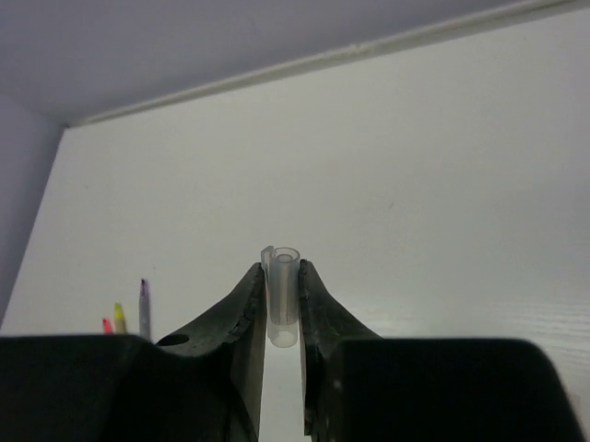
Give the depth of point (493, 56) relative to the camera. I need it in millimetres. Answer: roughly 366 millimetres
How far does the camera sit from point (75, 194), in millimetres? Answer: roughly 614 millimetres
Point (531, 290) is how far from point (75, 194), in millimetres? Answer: roughly 660 millimetres
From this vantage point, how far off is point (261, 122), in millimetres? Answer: roughly 478 millimetres
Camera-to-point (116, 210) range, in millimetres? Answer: roughly 553 millimetres
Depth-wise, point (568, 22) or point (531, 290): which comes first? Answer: point (531, 290)
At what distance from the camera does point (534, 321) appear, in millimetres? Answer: roughly 285 millimetres
